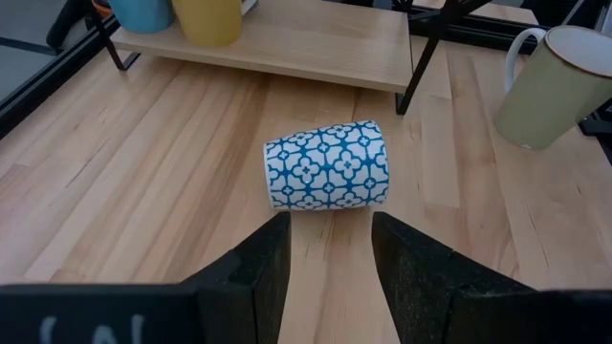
the blue-and-white patterned mug at pixel (326,162) real-world length:
10.6 cm
closest to lens, the blue-and-white patterned mug at pixel (326,162) or the cream mug at pixel (559,90):
the blue-and-white patterned mug
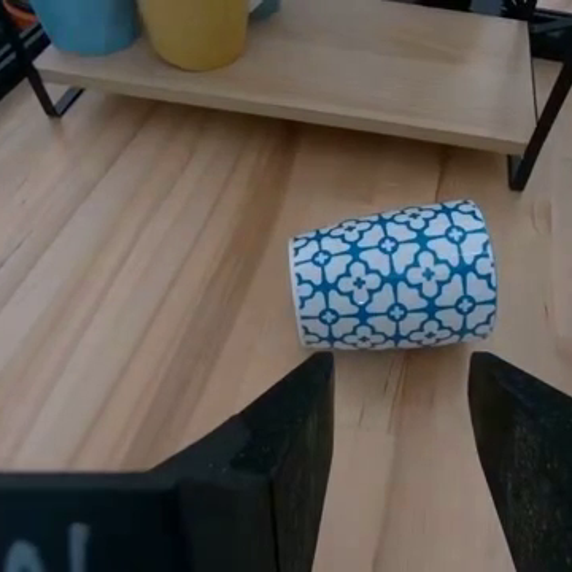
closest to lens, the blue-and-white patterned mug at pixel (393,272) or the wooden board at pixel (413,72):
the blue-and-white patterned mug
